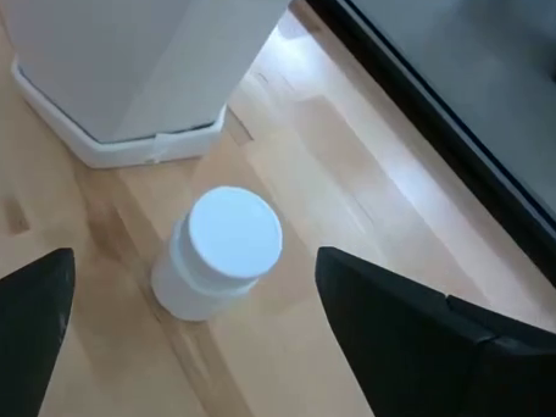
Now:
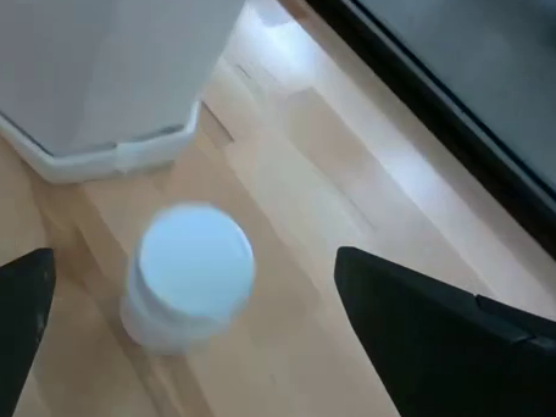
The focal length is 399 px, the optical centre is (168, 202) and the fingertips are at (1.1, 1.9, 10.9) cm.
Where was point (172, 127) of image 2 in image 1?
[204, 123]
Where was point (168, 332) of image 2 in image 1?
[206, 296]
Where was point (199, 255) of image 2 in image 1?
[239, 229]
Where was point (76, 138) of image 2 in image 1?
[121, 127]
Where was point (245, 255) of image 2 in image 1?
[276, 232]
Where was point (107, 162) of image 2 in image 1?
[144, 151]
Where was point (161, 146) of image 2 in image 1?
[192, 140]
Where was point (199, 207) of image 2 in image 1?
[238, 191]
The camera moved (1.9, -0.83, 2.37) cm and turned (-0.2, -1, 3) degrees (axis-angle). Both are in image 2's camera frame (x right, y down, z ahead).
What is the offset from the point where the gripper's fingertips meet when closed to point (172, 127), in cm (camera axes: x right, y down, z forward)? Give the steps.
In image 1: (204, 123)
Lens distortion: small
Without the rotation = (204, 123) rotated by (0.2, 1, -3) degrees = (207, 119)
Parallax in x = 207 − 172 = 35 px
Pixels from centre = 207 − 168 = 39 px
Depth = (focal length × move right − pixels from centre × move ahead) / parallax = (399 × 1.9 − 39 × 2.37) / 35 = (758.1 − 92.43) / 35 = 665.67 / 35 = 19.0 cm
Right of the camera = (x − centre x) × depth / focal length = (172 − 168) × 19.0 / 399 = 0.2 cm
Down from the camera = (y − centre y) × depth / focal length = (127 − 202) × 19.0 / 399 = -3.6 cm
From the fingertips = (right, down, depth) − fingertips = (0.2, -3.6, 19.0) − (1.1, 1.9, 10.9) = (-0.9, -5.5, 8.1) cm
If I closed now, would that point be between the fingertips? no
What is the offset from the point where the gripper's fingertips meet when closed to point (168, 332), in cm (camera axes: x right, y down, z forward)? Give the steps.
In image 1: (206, 296)
Lens distortion: small
Without the rotation = (206, 296) rotated by (0.2, 1, -3) degrees = (218, 292)
Parallax in x = 218 − 168 = 50 px
Pixels from centre = 218 − 168 = 50 px
Depth = (focal length × move right − pixels from centre × move ahead) / parallax = (399 × 1.9 − 50 × 2.37) / 50 = (758.1 − 118.5) / 50 = 639.6 / 50 = 12.8 cm
Right of the camera = (x − centre x) × depth / focal length = (168 − 168) × 12.8 / 399 = 0.0 cm
Down from the camera = (y − centre y) × depth / focal length = (332 − 202) × 12.8 / 399 = 4.2 cm
From the fingertips = (right, down, depth) − fingertips = (0.0, 4.2, 12.8) − (1.1, 1.9, 10.9) = (-1.1, 2.3, 1.9) cm
If I closed now, would that point be between the fingertips? no
